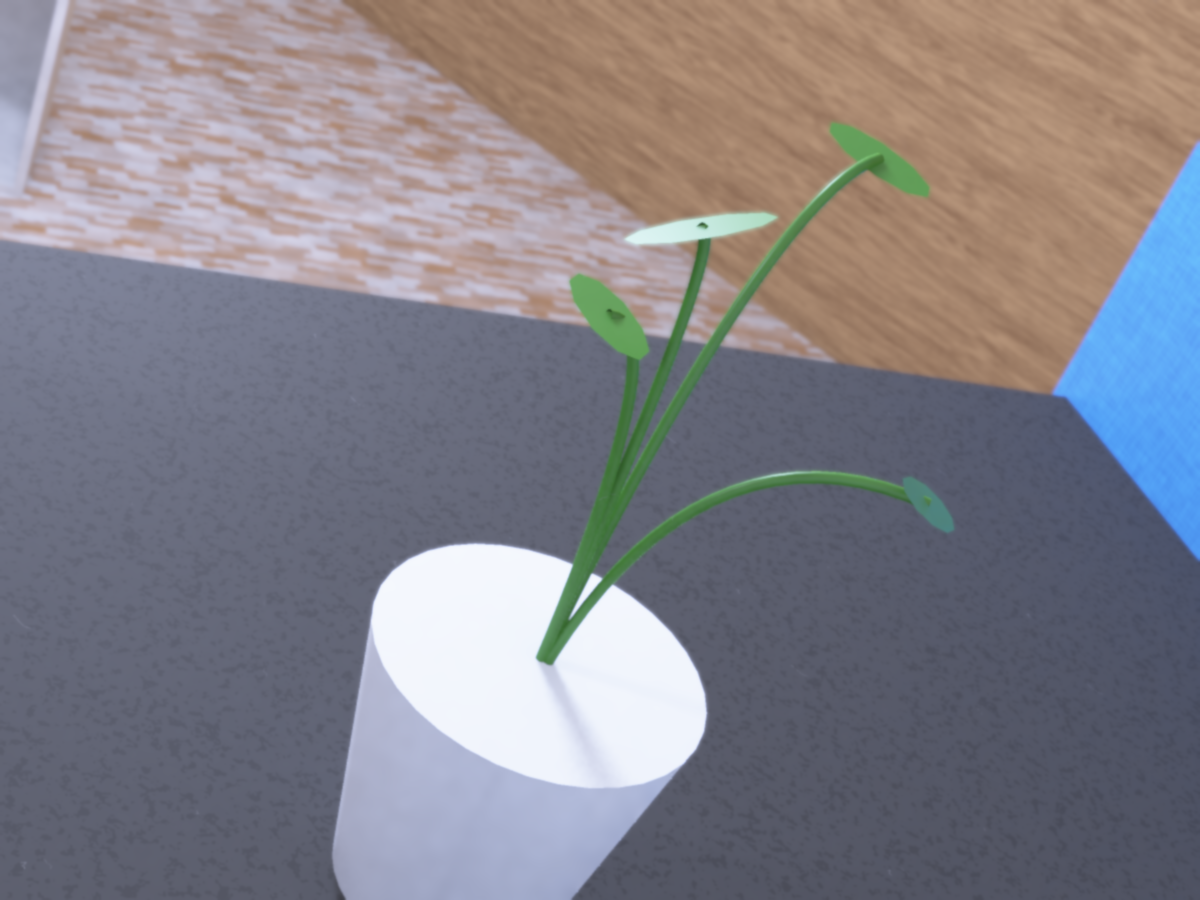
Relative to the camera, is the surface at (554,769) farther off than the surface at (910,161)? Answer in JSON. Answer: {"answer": false}
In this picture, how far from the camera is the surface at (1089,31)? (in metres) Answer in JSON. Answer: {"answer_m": 2.78}
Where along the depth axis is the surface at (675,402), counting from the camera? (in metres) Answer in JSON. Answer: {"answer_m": 0.63}
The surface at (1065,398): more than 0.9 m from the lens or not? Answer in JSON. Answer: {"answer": true}
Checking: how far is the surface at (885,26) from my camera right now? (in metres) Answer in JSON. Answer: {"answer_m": 2.97}
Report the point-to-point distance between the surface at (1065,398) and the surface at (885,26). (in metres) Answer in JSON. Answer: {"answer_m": 1.81}
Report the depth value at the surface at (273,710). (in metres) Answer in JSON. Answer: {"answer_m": 0.77}
